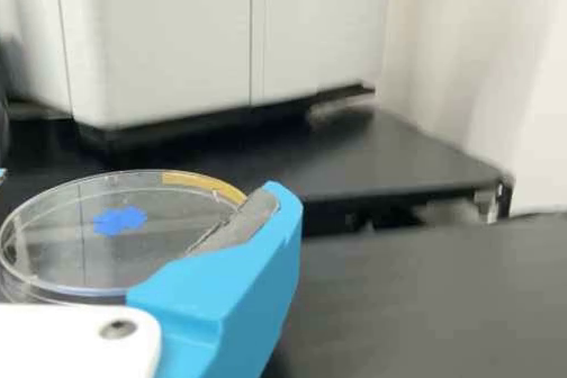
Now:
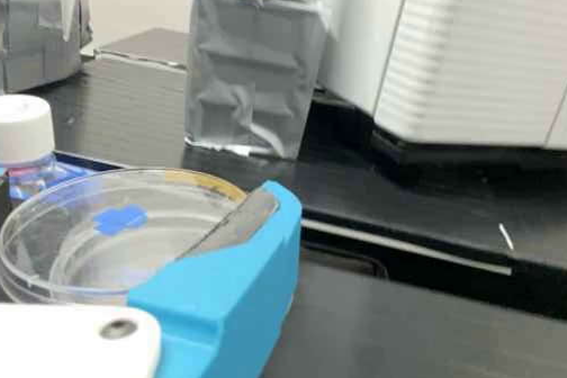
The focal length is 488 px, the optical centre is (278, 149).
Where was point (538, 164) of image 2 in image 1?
[254, 123]
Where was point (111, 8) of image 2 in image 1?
out of view
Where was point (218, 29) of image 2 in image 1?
out of view
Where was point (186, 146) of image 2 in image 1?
out of view
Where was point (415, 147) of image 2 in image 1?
[121, 134]
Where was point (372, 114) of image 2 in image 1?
[71, 110]
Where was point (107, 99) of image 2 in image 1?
out of view
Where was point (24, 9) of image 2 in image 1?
out of view
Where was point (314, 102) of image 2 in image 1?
[48, 117]
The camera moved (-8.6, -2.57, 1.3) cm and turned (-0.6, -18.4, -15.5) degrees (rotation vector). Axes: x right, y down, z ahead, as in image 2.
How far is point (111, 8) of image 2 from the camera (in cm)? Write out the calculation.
Same point in image 1: out of view, so can't triangulate
Depth by eye ≈ 126.4 cm
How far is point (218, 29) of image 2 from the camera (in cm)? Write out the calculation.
Same point in image 1: out of view, so can't triangulate
Depth by eye ≈ 34.0 cm
